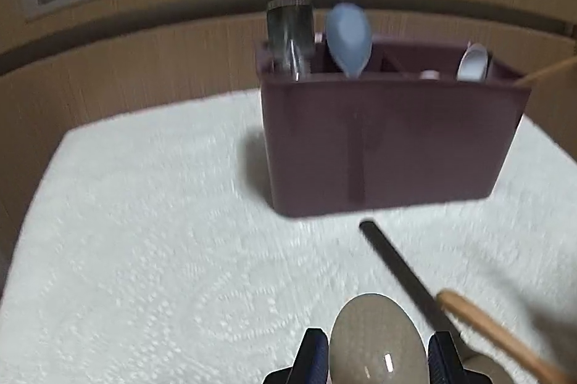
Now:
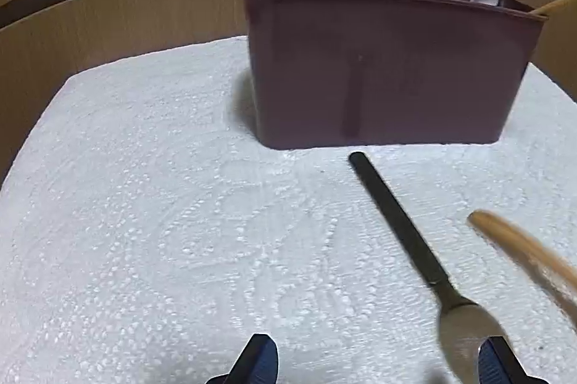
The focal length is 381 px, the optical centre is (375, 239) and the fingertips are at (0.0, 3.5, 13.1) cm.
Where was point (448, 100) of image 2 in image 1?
[446, 167]
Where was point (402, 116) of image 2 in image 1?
[403, 182]
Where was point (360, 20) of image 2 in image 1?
[368, 104]
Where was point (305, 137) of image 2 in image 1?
[316, 205]
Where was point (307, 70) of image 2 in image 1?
[320, 150]
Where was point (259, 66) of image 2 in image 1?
[274, 145]
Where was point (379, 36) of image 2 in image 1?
[384, 117]
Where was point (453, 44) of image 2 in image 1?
[451, 120]
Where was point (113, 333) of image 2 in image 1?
out of view
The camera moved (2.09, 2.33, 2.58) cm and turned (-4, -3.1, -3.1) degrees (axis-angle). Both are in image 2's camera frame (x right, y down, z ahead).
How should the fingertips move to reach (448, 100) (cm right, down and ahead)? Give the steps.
Same point in image 1: (446, 167)
Lens distortion: too large to triangulate
Estimated depth ≈ 23.2 cm
Right of the camera ≈ 4.7 cm
Down from the camera ≈ -9.0 cm
Offset = (right, down, depth) - fingertips = (4.7, -9.0, 23.2) - (0.0, 3.5, 13.1) = (4.7, -12.5, 10.1) cm
Is that point where the fingertips would close? no
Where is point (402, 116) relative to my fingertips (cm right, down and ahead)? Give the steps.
Same point in image 1: (403, 182)
Lens distortion: too large to triangulate
Estimated depth ≈ 23.6 cm
Right of the camera ≈ 1.7 cm
Down from the camera ≈ -7.9 cm
Offset = (right, down, depth) - fingertips = (1.7, -7.9, 23.6) - (0.0, 3.5, 13.1) = (1.7, -11.4, 10.5) cm
Is that point where the fingertips would close? no
